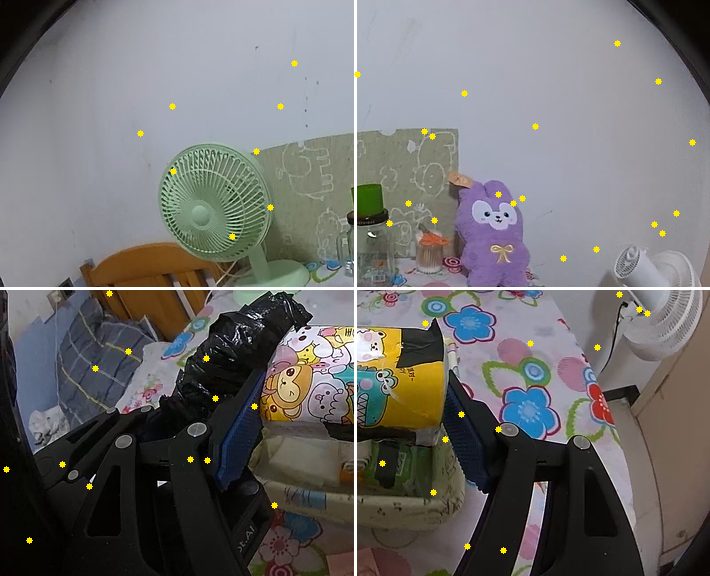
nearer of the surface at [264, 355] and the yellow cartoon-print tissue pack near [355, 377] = the yellow cartoon-print tissue pack near [355, 377]
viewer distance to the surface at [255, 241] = 43.4 centimeters
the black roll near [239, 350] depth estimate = 11.9 centimeters
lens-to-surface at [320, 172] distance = 53.1 centimeters
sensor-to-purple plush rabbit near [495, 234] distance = 42.3 centimeters
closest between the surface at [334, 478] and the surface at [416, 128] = the surface at [334, 478]
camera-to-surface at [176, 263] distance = 68.9 centimeters
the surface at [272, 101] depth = 44.3 centimeters
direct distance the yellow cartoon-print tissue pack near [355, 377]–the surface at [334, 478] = 18.9 centimeters
